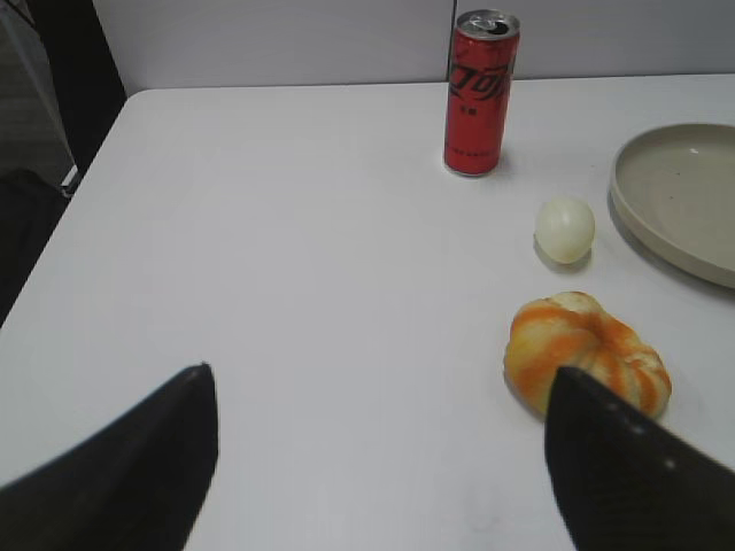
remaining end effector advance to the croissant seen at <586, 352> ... 22 cm
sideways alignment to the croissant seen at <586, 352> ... right 13 cm
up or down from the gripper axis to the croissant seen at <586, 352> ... down
